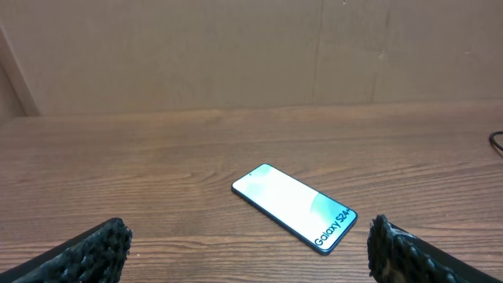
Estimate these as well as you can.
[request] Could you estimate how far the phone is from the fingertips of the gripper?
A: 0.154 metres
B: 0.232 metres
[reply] B
